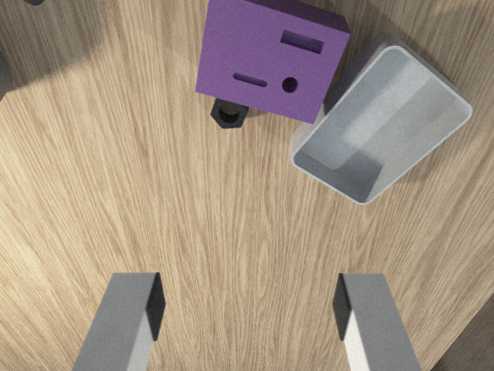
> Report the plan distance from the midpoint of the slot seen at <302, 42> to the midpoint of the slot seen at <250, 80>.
5.0 centimeters
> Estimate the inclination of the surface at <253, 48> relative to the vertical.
90 degrees
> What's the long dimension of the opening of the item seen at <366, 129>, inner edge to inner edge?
13.4 centimeters
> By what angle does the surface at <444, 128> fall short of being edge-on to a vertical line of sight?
0 degrees
